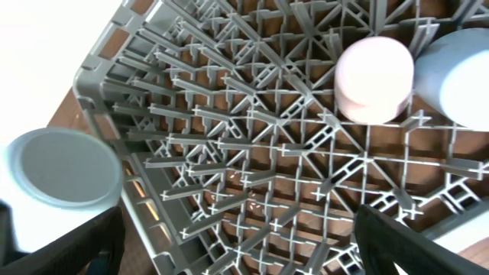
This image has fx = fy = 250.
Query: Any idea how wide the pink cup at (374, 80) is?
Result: about 2.3 in
